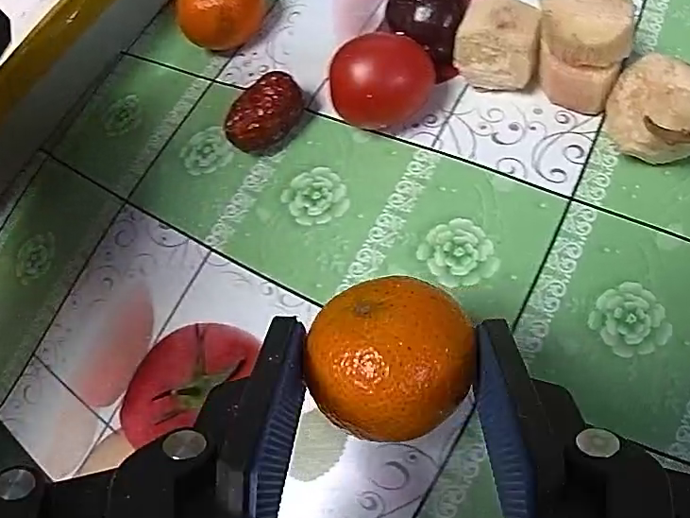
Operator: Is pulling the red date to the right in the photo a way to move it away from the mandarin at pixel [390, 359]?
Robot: No.
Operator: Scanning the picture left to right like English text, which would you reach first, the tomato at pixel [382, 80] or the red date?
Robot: The red date.
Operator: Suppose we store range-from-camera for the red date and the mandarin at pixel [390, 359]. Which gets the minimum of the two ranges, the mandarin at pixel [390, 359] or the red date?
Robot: The mandarin.
